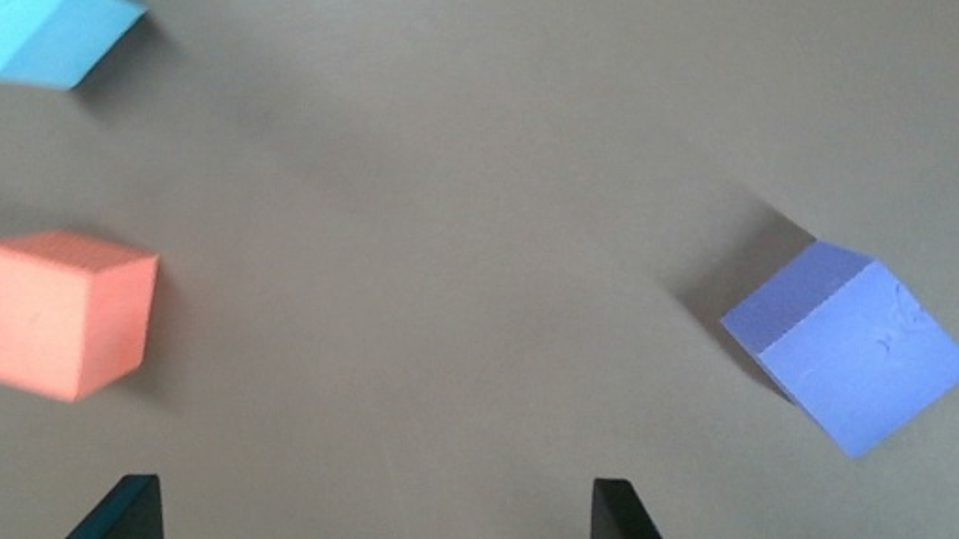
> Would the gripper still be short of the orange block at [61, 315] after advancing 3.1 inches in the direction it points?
Yes
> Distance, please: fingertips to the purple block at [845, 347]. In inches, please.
9
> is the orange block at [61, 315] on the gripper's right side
No
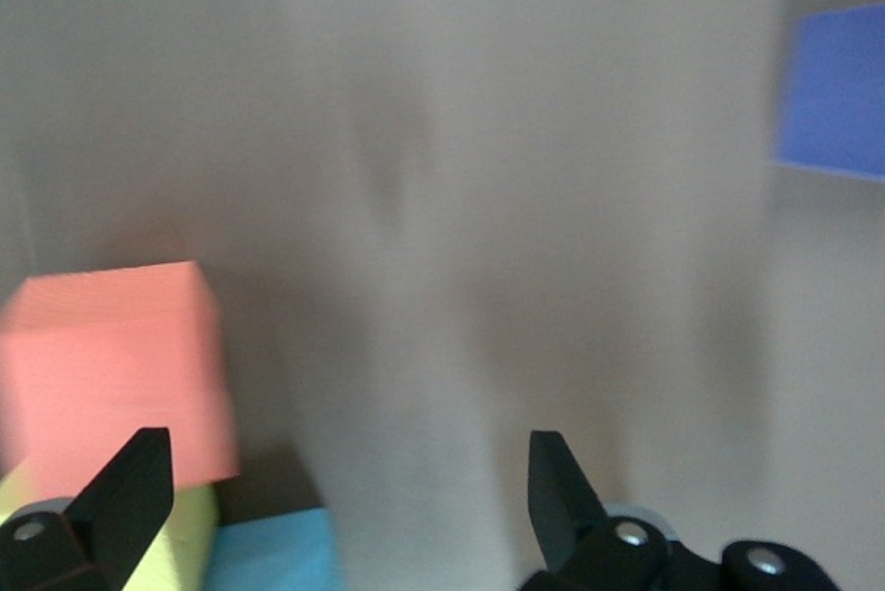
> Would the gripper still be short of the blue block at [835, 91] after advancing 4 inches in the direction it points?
No
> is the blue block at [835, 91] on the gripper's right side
Yes
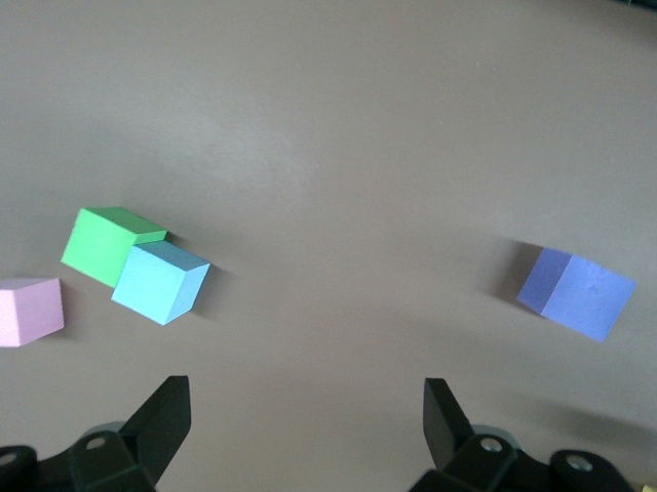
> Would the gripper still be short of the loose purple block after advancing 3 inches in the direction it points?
Yes
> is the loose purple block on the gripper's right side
Yes
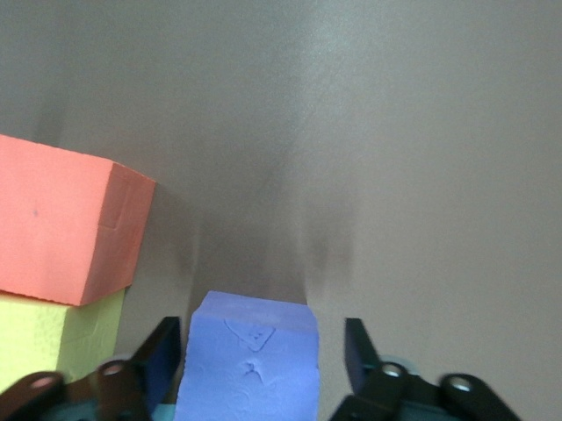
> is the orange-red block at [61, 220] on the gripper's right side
No
